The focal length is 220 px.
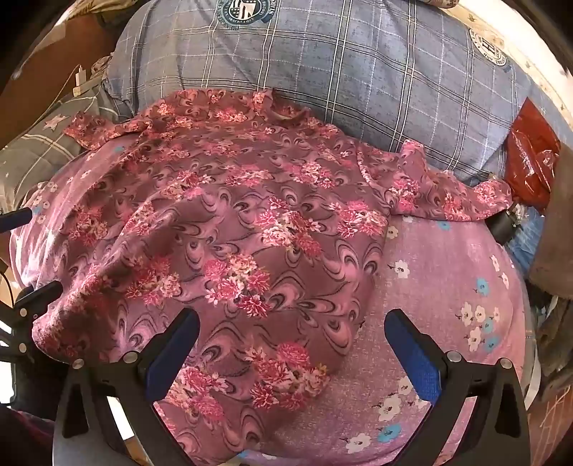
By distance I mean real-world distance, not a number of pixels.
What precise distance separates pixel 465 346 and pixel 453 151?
0.40m

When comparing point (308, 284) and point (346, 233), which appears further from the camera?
point (346, 233)

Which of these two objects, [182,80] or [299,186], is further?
[182,80]

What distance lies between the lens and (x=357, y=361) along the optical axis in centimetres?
14.8

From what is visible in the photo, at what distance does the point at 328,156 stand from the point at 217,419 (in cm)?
32.3

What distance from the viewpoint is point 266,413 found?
0.388 ft

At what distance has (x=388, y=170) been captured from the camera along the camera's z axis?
0.28 metres

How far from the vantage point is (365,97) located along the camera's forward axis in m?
0.34

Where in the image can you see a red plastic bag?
[530,161]

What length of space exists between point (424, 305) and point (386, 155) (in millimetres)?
261

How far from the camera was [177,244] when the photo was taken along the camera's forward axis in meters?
0.19

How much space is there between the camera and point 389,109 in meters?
0.34

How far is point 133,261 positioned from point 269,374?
153 mm

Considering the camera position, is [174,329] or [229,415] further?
[229,415]

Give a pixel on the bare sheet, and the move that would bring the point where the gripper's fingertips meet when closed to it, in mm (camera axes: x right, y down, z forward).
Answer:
(447, 272), offset (171, -6, 67)

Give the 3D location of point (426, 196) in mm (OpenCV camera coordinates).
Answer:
(177, -63, 243)

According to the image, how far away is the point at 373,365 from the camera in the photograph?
0.15 m

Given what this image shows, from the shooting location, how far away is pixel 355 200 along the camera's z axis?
9.24 inches

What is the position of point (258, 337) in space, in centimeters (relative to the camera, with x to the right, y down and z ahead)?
(-2.2, 6.6, 14.6)
